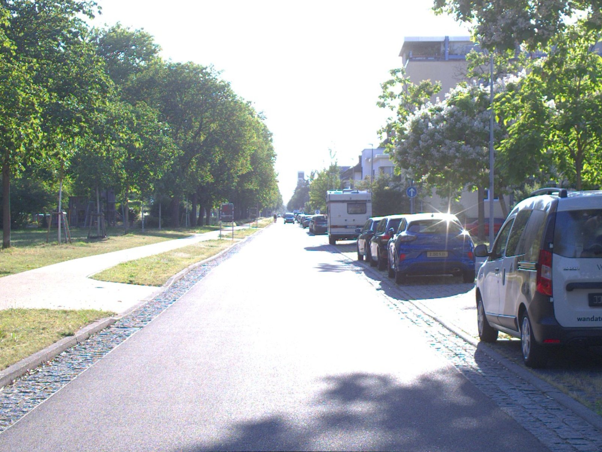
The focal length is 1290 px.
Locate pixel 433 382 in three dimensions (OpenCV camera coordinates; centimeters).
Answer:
(125, 146, 1214)

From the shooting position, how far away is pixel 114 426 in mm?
9376

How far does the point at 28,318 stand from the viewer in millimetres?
18200

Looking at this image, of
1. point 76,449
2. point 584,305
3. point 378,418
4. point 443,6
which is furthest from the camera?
point 443,6

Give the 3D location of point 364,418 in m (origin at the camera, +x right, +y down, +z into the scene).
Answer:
(0.48, 1.44, 9.71)

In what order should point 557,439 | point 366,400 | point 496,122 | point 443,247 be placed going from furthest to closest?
point 496,122
point 443,247
point 366,400
point 557,439

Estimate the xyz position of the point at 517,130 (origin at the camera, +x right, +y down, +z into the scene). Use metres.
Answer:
(7.73, -3.39, 46.12)

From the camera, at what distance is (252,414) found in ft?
32.2

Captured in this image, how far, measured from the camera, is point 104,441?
28.9 feet

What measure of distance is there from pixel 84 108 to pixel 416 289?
15.8 m

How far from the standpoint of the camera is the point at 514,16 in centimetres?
2886

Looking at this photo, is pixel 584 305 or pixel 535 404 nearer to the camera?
pixel 535 404

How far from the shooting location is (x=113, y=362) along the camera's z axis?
13771 millimetres

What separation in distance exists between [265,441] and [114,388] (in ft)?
11.4

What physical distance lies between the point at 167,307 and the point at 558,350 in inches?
424

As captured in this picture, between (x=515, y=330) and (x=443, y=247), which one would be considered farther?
(x=443, y=247)

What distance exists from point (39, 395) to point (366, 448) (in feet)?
12.6

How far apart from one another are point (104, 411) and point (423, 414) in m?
2.54

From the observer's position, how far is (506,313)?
569 inches

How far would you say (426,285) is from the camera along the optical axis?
92.4 feet

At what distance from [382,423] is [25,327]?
8.55m

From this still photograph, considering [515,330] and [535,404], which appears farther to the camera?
[515,330]

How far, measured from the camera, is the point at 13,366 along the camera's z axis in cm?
1257
